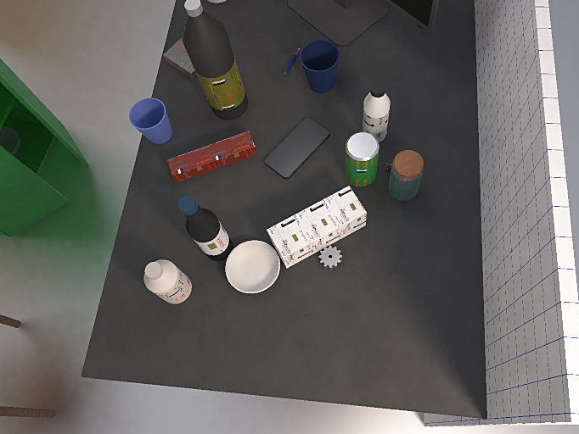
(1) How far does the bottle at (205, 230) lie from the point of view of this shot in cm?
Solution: 93.0 centimetres
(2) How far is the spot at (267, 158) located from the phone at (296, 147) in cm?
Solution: 7.1 centimetres
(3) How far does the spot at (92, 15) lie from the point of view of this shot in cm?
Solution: 256.1 centimetres
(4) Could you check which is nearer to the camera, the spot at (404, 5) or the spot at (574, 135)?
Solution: the spot at (404, 5)
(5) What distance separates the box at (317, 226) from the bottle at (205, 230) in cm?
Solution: 21.8 centimetres
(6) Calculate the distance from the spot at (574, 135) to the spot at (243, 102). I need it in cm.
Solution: 151.4 centimetres
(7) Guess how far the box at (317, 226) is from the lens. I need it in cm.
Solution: 99.6 centimetres
